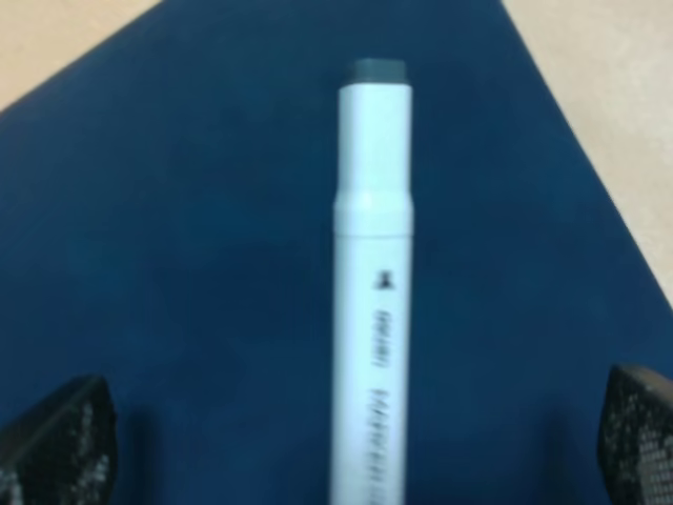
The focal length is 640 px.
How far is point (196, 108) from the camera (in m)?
0.141
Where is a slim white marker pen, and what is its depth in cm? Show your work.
Location: (372, 205)
Edge pixels: (334, 281), (410, 282)
Apparent span = √((410 − 334)² + (282 − 281)²) = 76 px
Real span ≈ 1.7 cm
Distance = focal length × real span ÷ apparent span = 640 × 1.7 ÷ 76 = 14.3 cm
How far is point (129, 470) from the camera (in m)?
0.151
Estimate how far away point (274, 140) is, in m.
0.143
